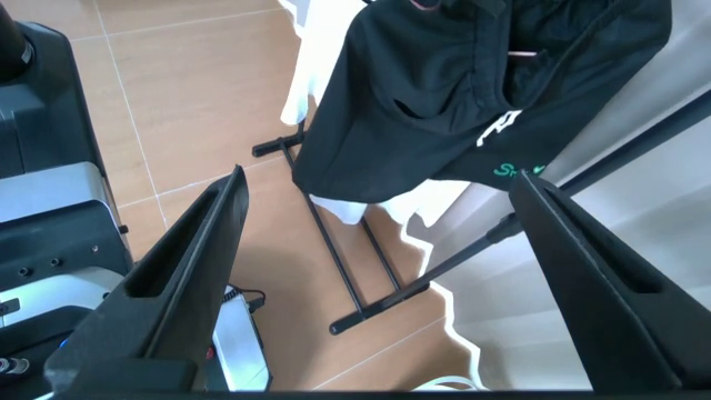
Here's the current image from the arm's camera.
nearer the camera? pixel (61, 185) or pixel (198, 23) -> Pixel (61, 185)
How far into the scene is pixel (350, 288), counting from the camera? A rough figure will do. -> 1.3 meters
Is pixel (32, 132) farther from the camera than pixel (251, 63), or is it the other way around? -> Pixel (251, 63)
